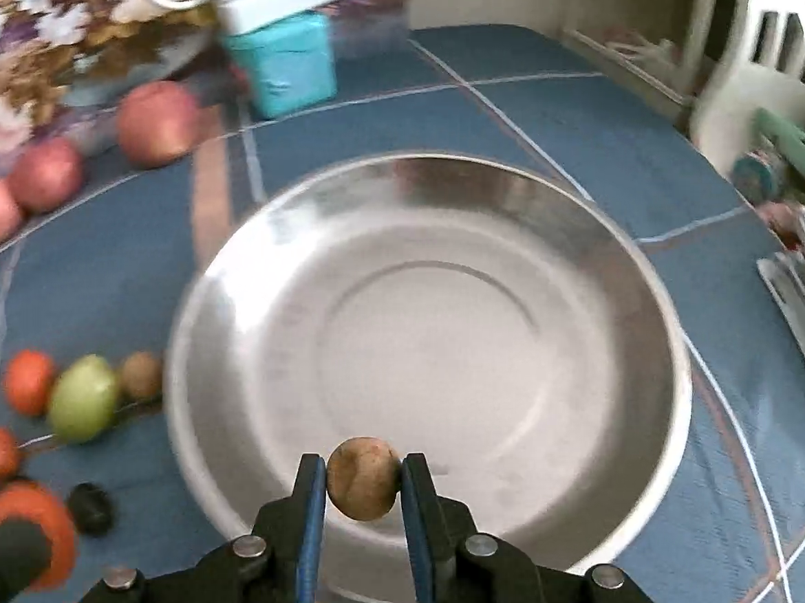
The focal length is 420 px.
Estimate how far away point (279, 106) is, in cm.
30.9
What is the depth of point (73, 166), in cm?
29.8
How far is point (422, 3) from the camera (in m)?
0.37
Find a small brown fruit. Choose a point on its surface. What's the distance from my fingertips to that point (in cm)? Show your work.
Where the fingertips would meet: pixel (361, 474), depth ~ 12.9 cm
Small brown fruit: pixel (365, 487), depth ~ 11.6 cm
Forward = object depth - fingertip depth = 11.6 - 12.9 = -1.3 cm
Right of the fingertips ~ 0.1 cm
Down from the fingertips ~ 0.0 cm
Total distance = sqrt(forward**2 + right**2 + down**2) = sqrt((-1.3)**2 + 0.1**2 + 0.0**2) = 1.3 cm
